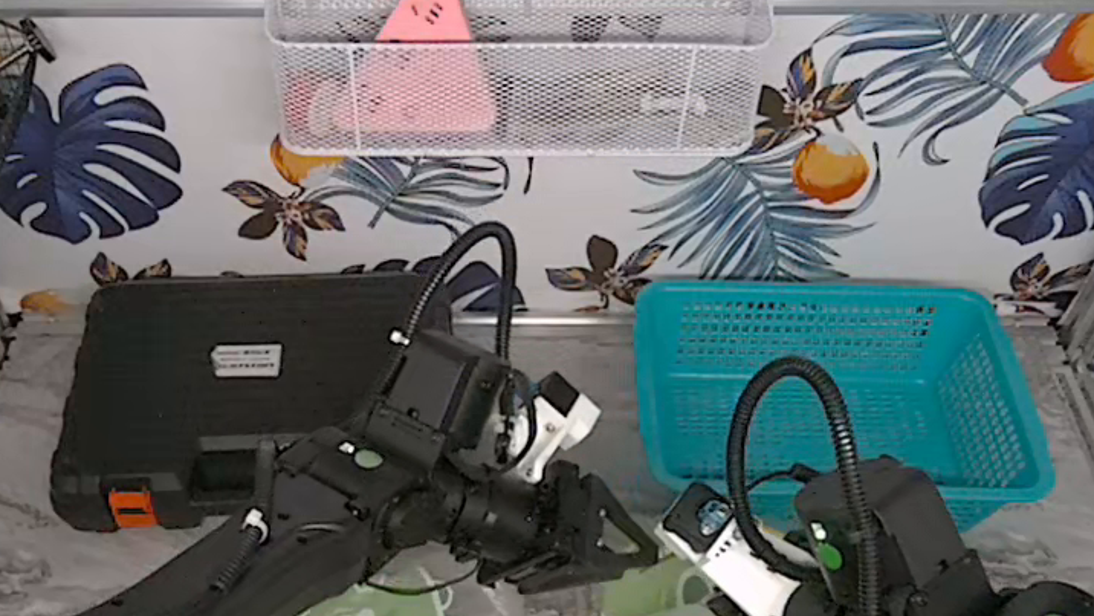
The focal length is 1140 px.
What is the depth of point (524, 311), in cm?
128.7
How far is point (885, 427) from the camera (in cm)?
115.5
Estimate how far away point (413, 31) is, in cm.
91.0
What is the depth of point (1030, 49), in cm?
102.3
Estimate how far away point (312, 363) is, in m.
1.11
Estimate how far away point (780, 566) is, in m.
0.65
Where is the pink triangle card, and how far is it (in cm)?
(422, 74), 92.9 cm
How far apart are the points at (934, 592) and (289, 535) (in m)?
0.32
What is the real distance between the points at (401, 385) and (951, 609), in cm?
32.7
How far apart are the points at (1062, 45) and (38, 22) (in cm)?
90.2
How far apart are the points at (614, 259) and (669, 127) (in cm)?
30.4
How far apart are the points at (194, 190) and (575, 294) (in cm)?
41.7
